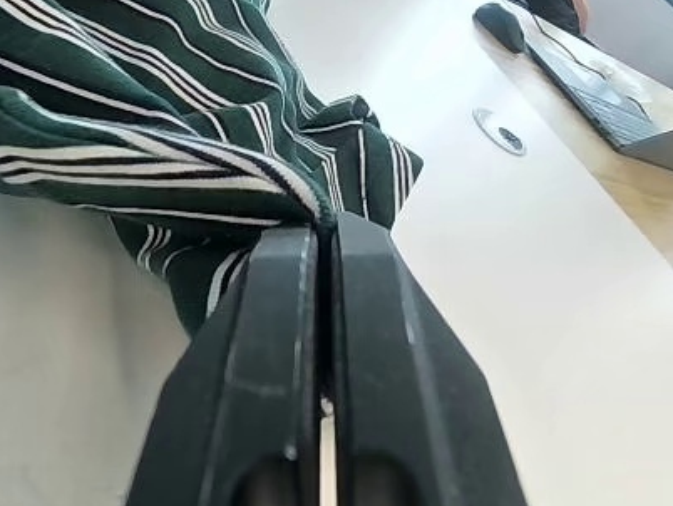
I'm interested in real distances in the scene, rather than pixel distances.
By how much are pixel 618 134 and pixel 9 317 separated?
2.376ft

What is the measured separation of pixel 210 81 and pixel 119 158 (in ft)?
0.366

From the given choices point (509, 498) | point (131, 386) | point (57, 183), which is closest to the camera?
point (509, 498)

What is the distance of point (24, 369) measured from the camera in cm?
12.5

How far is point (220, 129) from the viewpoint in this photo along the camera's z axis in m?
0.177

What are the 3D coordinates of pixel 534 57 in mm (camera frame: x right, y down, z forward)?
(298, -295, 765)

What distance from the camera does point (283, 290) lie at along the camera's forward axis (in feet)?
0.230

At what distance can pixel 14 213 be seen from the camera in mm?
151

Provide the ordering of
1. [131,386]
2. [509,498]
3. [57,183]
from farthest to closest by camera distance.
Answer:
1. [131,386]
2. [57,183]
3. [509,498]

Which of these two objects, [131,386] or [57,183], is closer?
[57,183]

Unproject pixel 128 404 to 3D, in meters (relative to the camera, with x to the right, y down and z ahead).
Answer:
(-0.056, 0.040, 0.136)

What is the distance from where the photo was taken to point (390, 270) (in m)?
0.074

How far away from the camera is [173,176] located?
0.097m

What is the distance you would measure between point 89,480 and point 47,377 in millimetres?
27

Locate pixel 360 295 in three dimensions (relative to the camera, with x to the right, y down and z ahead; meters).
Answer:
(0.003, 0.006, 0.070)

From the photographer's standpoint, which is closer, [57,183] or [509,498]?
[509,498]

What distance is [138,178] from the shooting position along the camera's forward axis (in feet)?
0.323

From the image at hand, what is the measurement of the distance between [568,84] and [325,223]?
743 mm

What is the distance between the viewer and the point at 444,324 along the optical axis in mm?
68

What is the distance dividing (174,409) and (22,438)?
0.081 m

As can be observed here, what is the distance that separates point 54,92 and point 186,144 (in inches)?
3.45

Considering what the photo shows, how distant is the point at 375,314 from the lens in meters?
0.068
